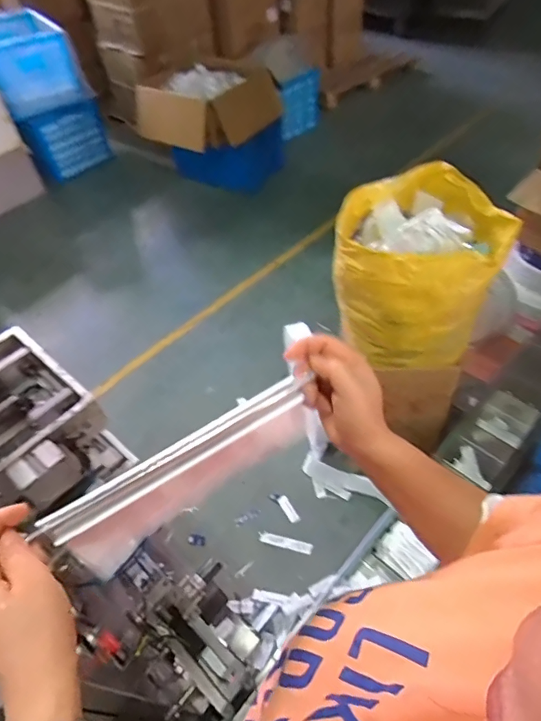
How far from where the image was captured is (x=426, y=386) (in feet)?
3.731

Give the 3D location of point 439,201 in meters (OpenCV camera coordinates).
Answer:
(0.435, -0.410, 1.169)

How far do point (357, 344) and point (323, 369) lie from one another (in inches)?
28.03

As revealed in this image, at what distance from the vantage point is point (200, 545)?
140.3cm

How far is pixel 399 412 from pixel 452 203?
550 mm

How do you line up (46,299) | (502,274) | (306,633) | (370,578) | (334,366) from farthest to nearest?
(46,299), (502,274), (370,578), (334,366), (306,633)

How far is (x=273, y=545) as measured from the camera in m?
1.387

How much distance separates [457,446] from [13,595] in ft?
3.830

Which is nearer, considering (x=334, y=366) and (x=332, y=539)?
(x=334, y=366)

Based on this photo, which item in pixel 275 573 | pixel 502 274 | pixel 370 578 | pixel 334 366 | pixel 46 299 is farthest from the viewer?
pixel 46 299

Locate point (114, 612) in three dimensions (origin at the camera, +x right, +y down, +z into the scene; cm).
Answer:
(-36.4, 58.7, 105.6)

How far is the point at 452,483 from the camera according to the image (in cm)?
41.0

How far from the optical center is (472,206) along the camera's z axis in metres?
1.087

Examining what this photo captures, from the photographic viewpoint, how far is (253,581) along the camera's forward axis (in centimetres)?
133.4

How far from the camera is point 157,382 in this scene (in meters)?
1.770

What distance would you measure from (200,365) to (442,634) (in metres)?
1.596

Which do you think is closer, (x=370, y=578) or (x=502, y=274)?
(x=370, y=578)

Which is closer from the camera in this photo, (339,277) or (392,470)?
(392,470)

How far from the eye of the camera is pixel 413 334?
1021mm

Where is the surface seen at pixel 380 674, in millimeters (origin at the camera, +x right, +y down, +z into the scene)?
(62, 177, 255)

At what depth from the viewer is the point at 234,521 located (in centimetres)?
143.8

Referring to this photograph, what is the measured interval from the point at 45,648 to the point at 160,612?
0.698m

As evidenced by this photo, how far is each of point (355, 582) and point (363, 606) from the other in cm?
75.0
